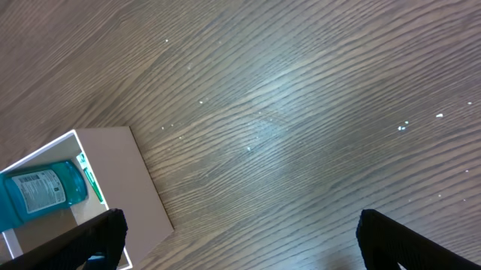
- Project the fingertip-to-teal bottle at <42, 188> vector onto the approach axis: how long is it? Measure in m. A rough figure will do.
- 0.22 meters.
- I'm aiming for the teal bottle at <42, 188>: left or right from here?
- Left.
